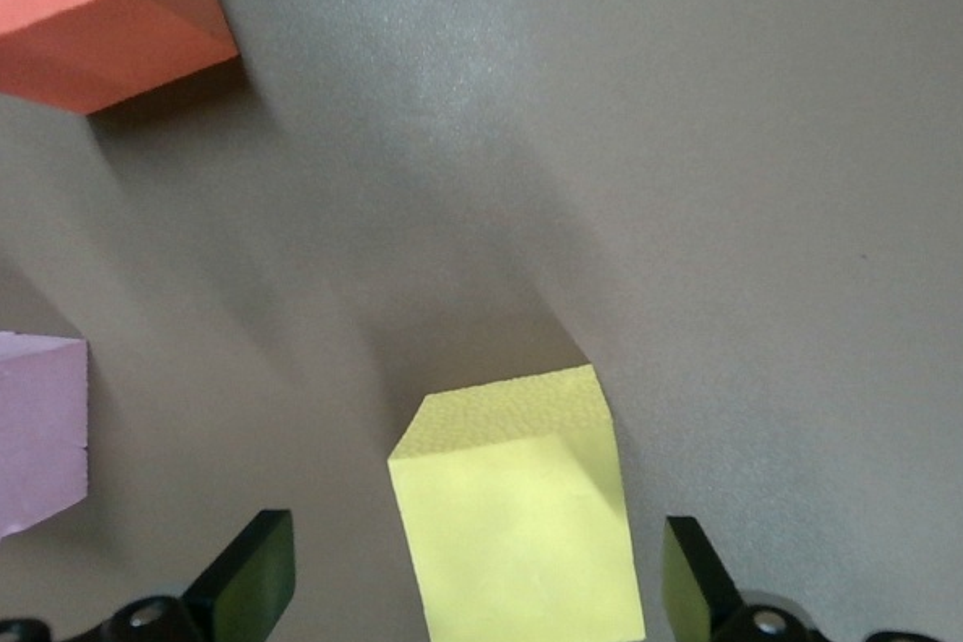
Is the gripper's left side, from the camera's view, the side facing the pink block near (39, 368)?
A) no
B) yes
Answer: B
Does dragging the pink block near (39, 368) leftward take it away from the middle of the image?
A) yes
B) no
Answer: A
